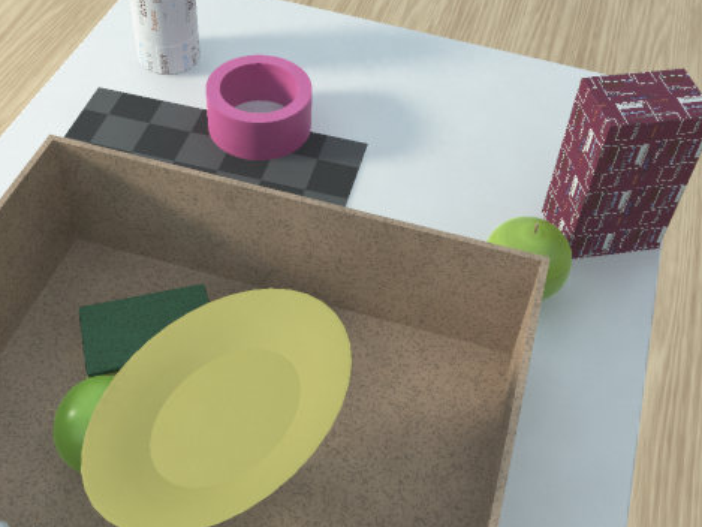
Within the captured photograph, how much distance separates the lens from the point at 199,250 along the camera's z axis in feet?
2.578

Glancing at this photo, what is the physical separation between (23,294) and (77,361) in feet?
0.236

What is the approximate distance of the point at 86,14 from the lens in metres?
2.354

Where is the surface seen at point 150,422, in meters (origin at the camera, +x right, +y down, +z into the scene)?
(-0.133, 0.106, 0.625)

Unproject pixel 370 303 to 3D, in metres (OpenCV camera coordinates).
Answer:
(0.016, 0.033, 0.773)

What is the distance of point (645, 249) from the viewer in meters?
0.855

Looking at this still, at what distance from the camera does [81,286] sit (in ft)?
2.589

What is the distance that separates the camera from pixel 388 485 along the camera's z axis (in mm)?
687

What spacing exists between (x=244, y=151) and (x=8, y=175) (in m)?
0.222

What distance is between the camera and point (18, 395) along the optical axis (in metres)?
0.718

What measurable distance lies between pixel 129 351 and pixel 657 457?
1169 mm

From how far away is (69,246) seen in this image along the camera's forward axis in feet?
2.668

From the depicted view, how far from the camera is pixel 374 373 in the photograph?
29.49 inches
